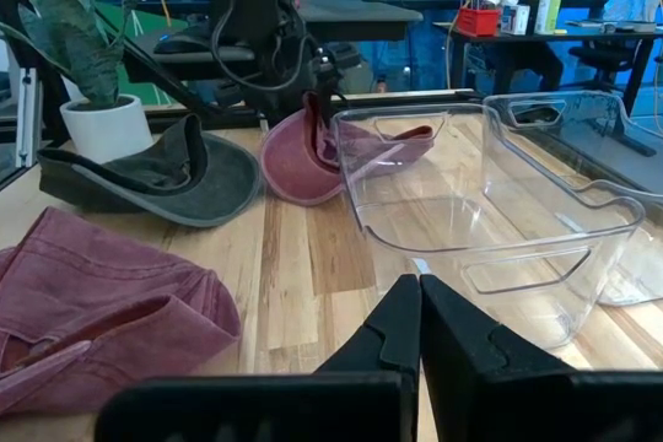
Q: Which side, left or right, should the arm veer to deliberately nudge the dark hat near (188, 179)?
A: left
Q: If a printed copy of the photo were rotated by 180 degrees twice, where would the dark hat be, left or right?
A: left
